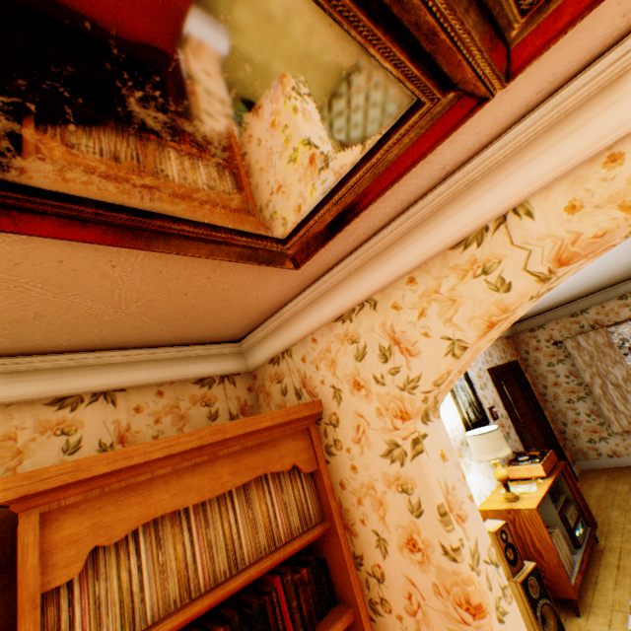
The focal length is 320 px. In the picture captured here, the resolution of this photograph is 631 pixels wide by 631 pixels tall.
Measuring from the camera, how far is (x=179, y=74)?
2.21ft

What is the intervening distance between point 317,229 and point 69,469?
1.27 m

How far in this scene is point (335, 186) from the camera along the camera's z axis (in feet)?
3.76

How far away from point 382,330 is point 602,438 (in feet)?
24.3

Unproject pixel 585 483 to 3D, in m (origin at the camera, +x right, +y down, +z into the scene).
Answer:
(4.96, 3.09, 5.80)

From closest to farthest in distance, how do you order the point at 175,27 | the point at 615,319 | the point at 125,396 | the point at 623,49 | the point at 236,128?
the point at 175,27, the point at 236,128, the point at 623,49, the point at 125,396, the point at 615,319

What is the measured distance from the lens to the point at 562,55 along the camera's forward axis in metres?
0.93

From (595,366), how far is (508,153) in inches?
284

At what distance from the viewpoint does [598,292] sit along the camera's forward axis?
20.4ft

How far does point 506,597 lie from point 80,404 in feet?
7.84

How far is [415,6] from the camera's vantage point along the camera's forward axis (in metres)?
0.64

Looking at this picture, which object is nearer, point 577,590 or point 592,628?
point 592,628

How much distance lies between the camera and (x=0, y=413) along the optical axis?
161 centimetres

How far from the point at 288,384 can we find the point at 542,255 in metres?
1.67

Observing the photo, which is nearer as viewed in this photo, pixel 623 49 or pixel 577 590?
pixel 623 49

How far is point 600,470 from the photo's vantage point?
6.13 meters

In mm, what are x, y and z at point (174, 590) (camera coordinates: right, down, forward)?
(-552, 1071, 1230)

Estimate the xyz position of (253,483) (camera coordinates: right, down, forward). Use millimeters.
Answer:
(-311, 850, 1595)

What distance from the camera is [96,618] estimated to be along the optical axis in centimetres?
107

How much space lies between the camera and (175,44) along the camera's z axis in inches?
24.6

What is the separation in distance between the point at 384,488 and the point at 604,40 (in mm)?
1937

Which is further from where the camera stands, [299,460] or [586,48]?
[299,460]

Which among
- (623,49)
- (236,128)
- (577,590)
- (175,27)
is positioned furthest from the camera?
(577,590)
